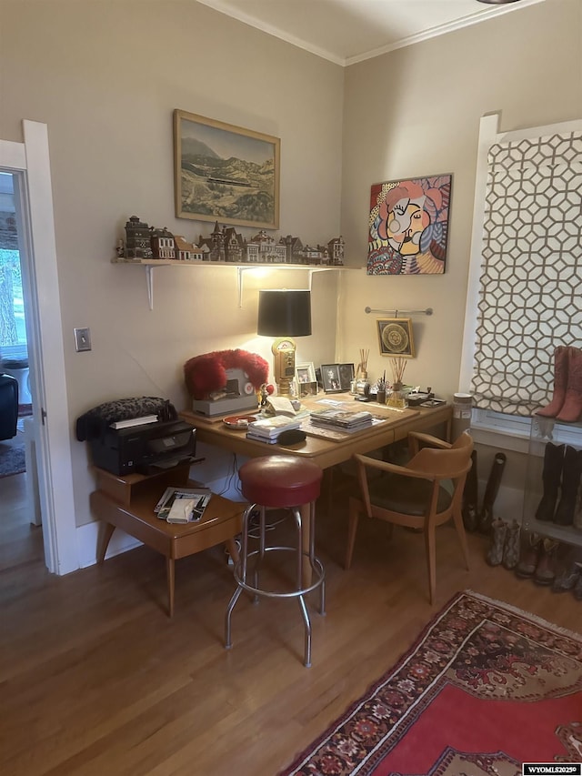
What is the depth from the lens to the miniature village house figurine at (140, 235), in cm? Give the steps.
Edges: (134, 216), (134, 258)
Real size across the view ≈ 20.2 cm
Size in pixels = 258 − 216 = 42 px
Focal length ≈ 540 px
Depth = focal length × real size / size in pixels = 540 × 20.2 / 42 = 259.7 cm
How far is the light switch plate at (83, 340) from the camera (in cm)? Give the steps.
Edges: (81, 327), (84, 352)
Real size across the view ≈ 11.9 cm
Size in pixels = √((84 − 81)² + (352 − 327)²) = 25 px
Depth = focal length × real size / size in pixels = 540 × 11.9 / 25 = 257.0 cm
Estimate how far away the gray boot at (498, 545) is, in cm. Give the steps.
Edges: (501, 519), (492, 566)
Real size across the view ≈ 25.1 cm
Size in pixels = √((501 − 492)² + (566 − 519)²) = 48 px
Depth = focal length × real size / size in pixels = 540 × 25.1 / 48 = 282.4 cm
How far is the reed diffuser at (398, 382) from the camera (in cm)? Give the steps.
Edges: (397, 356), (396, 408)
Real size across the view ≈ 30.4 cm
Size in pixels = √((397 − 396)² + (408 − 356)²) = 52 px
Depth = focal length × real size / size in pixels = 540 × 30.4 / 52 = 315.7 cm
